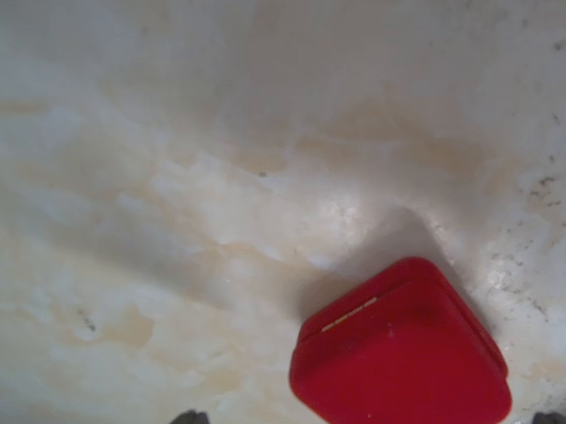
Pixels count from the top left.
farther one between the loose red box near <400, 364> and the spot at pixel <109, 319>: The spot at pixel <109, 319>
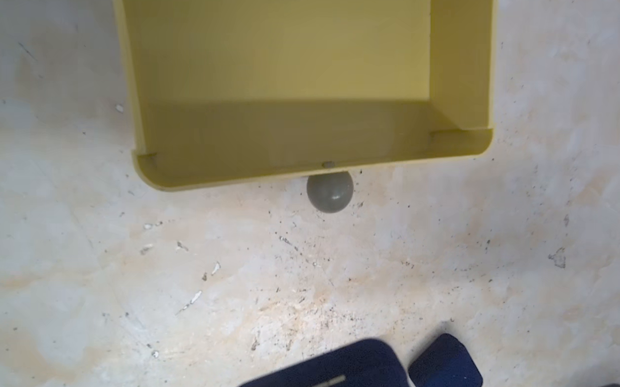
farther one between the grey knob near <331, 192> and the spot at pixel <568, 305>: The spot at pixel <568, 305>
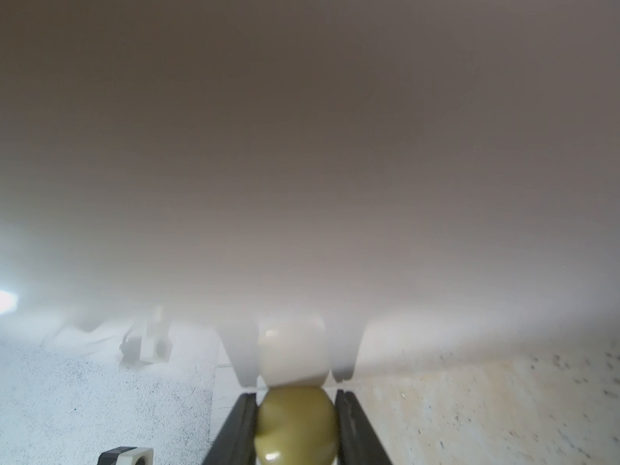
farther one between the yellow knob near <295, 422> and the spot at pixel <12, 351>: The spot at pixel <12, 351>
